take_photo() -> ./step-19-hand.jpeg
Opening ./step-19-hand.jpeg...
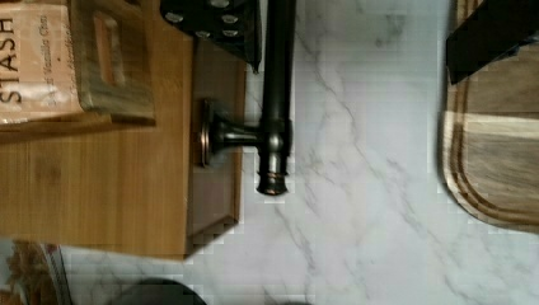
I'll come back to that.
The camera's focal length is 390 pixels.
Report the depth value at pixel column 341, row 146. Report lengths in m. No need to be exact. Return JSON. {"answer_m": 0.36}
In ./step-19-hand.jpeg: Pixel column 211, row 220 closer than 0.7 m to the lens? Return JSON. {"answer": true}
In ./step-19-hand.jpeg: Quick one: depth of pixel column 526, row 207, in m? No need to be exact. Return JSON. {"answer_m": 0.32}
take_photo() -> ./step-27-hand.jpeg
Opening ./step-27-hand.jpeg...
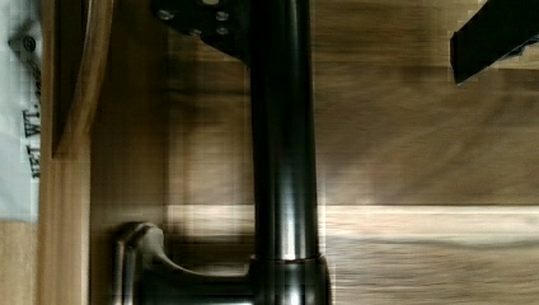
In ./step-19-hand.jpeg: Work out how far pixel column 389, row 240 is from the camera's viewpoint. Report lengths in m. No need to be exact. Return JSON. {"answer_m": 0.35}
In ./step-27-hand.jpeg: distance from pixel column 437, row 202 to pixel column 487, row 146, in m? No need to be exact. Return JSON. {"answer_m": 0.04}
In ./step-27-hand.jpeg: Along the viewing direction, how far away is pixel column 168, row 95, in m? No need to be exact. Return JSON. {"answer_m": 0.19}
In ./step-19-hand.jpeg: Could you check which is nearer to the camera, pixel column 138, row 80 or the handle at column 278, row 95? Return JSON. {"answer": "pixel column 138, row 80"}
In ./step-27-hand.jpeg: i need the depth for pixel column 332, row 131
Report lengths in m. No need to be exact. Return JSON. {"answer_m": 0.20}
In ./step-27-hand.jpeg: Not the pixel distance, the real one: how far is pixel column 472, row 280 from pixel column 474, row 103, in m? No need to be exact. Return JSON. {"answer_m": 0.09}
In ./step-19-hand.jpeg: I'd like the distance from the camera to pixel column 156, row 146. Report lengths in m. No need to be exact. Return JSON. {"answer_m": 0.26}
